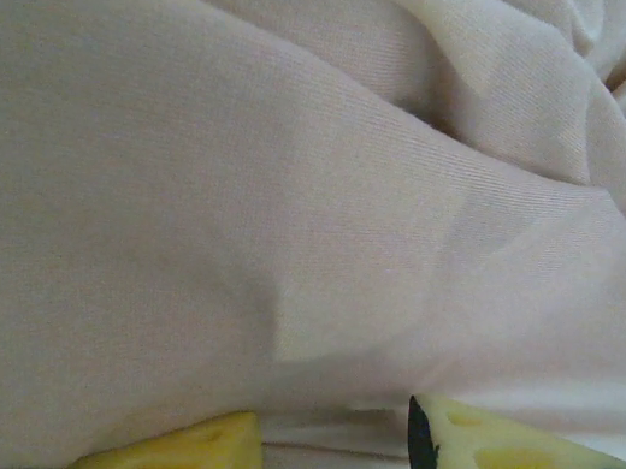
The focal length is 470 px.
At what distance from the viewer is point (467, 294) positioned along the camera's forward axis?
0.324ft

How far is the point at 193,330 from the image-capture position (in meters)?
0.073

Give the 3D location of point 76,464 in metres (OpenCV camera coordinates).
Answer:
(-0.035, 0.034, 0.069)

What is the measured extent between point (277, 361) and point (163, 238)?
31 mm

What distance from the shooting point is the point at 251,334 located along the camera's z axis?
0.259 ft

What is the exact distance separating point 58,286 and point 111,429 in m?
0.023

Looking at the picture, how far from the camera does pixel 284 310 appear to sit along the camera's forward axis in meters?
0.078

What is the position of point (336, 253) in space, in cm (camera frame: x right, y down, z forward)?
(0.4, 0.3, 7.8)

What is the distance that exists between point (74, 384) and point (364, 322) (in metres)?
0.048

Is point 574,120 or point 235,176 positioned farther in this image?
point 574,120

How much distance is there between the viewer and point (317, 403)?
95mm

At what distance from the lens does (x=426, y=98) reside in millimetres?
93

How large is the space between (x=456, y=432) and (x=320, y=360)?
27mm

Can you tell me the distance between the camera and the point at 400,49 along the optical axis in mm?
86

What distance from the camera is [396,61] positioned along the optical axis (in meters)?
0.087

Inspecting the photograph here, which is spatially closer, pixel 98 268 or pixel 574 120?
pixel 98 268

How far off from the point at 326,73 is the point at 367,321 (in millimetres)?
44

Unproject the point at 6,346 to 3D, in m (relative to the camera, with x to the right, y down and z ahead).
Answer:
(-0.040, 0.015, 0.062)

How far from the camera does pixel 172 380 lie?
0.073 metres

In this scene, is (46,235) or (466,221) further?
(466,221)

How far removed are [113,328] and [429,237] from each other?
0.054m
